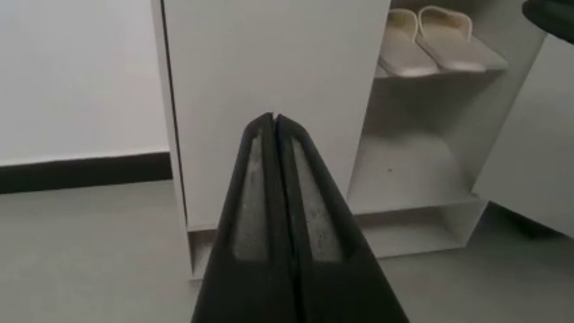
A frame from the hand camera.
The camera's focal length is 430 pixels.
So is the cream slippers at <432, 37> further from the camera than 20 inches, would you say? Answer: Yes
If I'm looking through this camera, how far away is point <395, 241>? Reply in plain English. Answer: The distance from the camera to point <395, 241> is 32.1 inches.
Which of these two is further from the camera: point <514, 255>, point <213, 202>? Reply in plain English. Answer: Seen from the camera, of point <514, 255> and point <213, 202> the further one is point <514, 255>.
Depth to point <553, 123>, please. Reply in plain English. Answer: The depth at point <553, 123> is 24.8 inches.
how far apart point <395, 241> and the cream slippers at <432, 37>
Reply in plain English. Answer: The distance separating point <395, 241> and the cream slippers at <432, 37> is roughly 14.4 inches.
